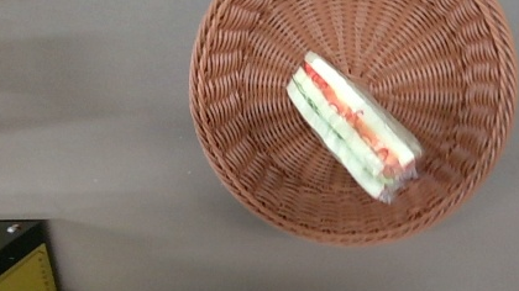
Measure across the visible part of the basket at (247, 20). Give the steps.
Real size: about 28.8 cm
Opposite edges: (189, 80), (517, 80)
Apparent size = 517 - 189 = 328 px
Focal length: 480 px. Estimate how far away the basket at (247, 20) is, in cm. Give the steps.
Depth = focal length * real size / apparent size = 480 * 28.8 / 328 = 42.1 cm
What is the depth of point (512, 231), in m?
0.526
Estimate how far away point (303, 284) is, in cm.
55.3
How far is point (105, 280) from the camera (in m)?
0.557
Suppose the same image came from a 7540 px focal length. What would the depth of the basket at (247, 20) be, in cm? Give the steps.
Depth = focal length * real size / apparent size = 7540 * 28.8 / 328 = 662.0 cm
